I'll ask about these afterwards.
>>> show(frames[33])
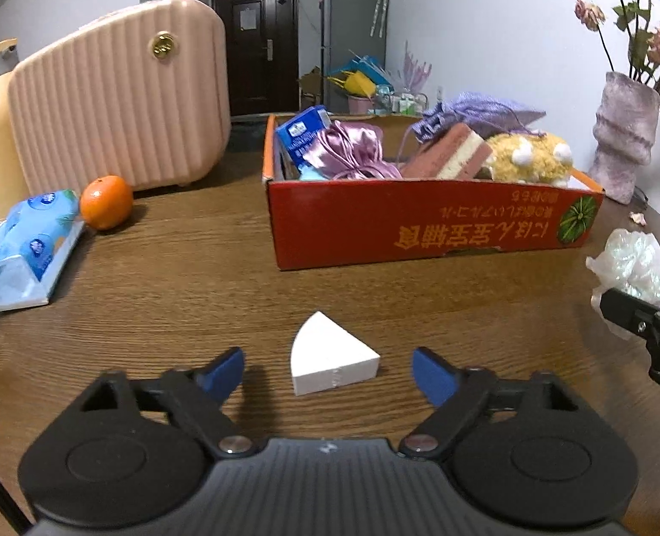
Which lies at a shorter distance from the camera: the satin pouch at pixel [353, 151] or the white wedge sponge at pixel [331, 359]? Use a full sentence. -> In the comparison between the satin pouch at pixel [353, 151] and the white wedge sponge at pixel [331, 359], the closer to the camera is the white wedge sponge.
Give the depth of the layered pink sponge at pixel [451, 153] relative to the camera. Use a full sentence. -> The camera depth at the layered pink sponge at pixel [451, 153] is 21.1 centimetres.
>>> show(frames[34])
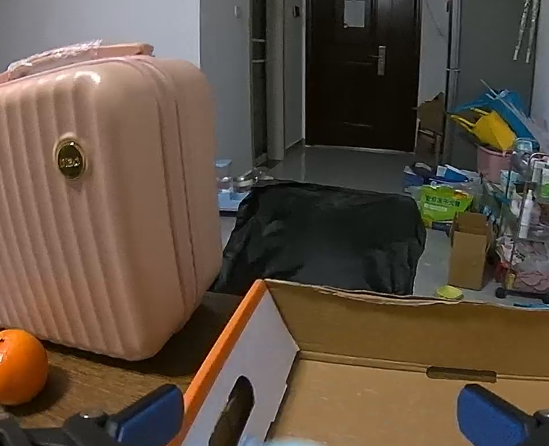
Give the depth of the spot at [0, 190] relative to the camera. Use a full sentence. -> Judging by eye, the spot at [0, 190] is 29.2 centimetres from the camera.
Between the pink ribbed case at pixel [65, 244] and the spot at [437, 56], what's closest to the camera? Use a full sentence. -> Comparing the pink ribbed case at pixel [65, 244] and the spot at [437, 56], the smaller distance from the camera belongs to the pink ribbed case at pixel [65, 244].
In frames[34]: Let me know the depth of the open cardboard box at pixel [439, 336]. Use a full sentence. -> The estimated depth of the open cardboard box at pixel [439, 336] from the camera is 29.8 centimetres.
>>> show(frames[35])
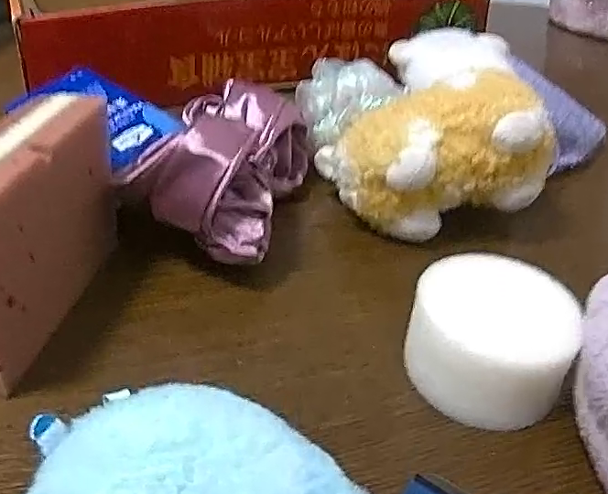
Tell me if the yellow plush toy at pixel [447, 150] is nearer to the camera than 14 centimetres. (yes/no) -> No.
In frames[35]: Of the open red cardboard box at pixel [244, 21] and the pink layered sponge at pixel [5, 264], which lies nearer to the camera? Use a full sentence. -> Comparing how far the open red cardboard box at pixel [244, 21] and the pink layered sponge at pixel [5, 264] are from the camera, the nearer is the pink layered sponge.
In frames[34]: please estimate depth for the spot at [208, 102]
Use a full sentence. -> The distance between the lens and the spot at [208, 102] is 35.8 centimetres.
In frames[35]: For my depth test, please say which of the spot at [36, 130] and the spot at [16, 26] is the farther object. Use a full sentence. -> Between the spot at [36, 130] and the spot at [16, 26], the one lying at greater depth is the spot at [16, 26].
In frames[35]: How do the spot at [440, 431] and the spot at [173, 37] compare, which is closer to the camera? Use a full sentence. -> Of the spot at [440, 431] and the spot at [173, 37], the shallower in depth is the spot at [440, 431].
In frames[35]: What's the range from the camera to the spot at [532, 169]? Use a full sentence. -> The distance between the camera and the spot at [532, 169] comes out to 29.2 centimetres.
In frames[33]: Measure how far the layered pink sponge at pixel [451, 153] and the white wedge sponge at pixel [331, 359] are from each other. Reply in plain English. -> Straight-line distance, the layered pink sponge at pixel [451, 153] to the white wedge sponge at pixel [331, 359]: 16.8 centimetres.
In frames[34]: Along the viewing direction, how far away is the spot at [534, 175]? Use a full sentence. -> The camera sees the spot at [534, 175] at a depth of 154.3 centimetres.
